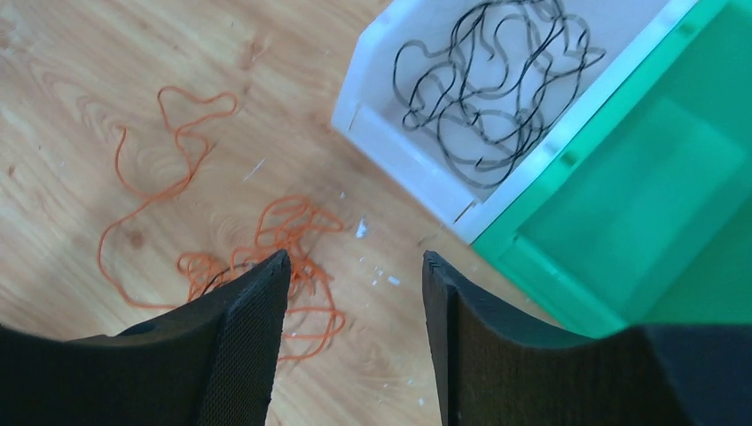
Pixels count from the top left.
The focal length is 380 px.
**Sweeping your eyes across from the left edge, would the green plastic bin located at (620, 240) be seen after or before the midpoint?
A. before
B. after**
B

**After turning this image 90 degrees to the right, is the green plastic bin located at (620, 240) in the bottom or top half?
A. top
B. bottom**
B

